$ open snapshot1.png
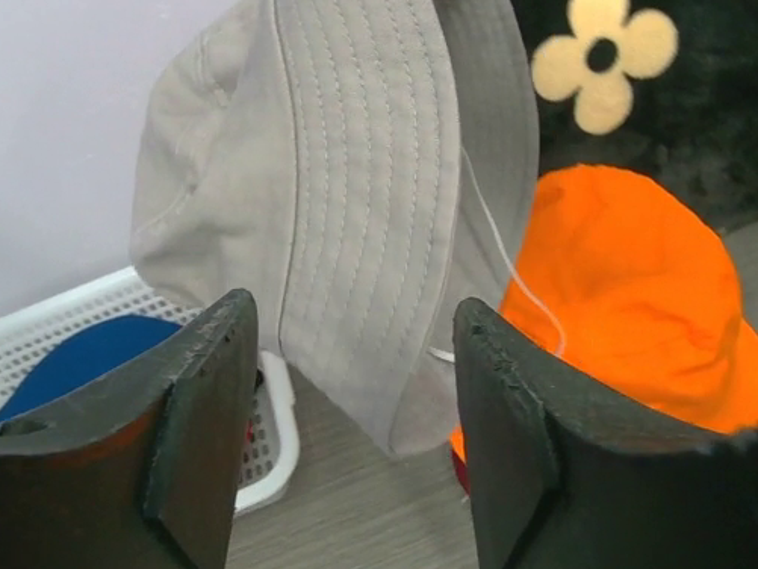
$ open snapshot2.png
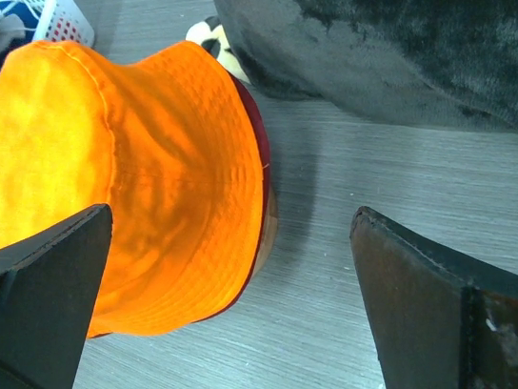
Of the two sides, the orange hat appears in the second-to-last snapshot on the right.
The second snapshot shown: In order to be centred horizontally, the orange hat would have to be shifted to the right.
